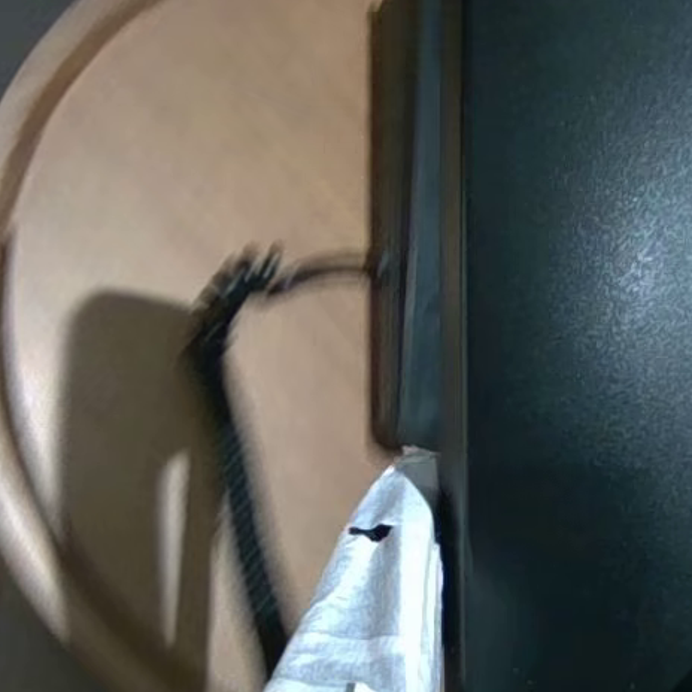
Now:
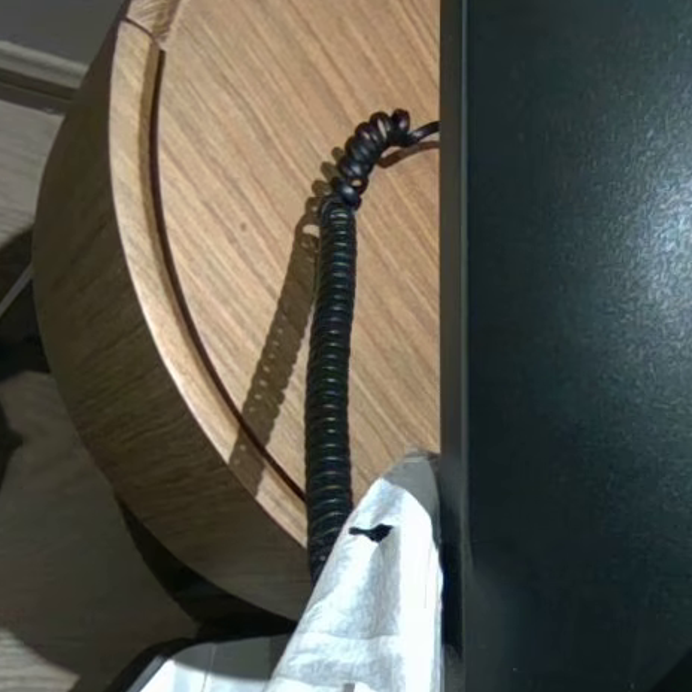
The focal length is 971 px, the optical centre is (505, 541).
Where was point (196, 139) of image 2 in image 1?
[60, 308]
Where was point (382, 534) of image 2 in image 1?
on the gripper
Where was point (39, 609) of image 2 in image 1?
out of view
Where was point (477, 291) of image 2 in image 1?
on the gripper
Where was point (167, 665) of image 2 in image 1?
out of view
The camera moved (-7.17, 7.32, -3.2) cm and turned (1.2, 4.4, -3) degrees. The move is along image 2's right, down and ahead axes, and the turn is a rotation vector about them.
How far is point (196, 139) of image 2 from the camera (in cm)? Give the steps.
Same point in image 1: (60, 308)
Lens distortion: small
Corrected for the turn = (60, 308) rotated by (-1.2, -4.4, 3) degrees = (-18, 295)
Shift in x = -18 - 196 = -214 px
Pixels from centre = -18 - 505 = -523 px
Depth = (focal length * move right - pixels from centre * move ahead) / shift = (971 * (-7.17) - (-523) * (-3.2)) / (-214) = (-6962.07 - 1673.6) / (-214) = -8635.67 / (-214) = 40.4 cm
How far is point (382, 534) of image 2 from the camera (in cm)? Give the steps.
Same point in image 1: it moves with the camera, so can't triangulate
Estimated depth ≈ 9.1 cm
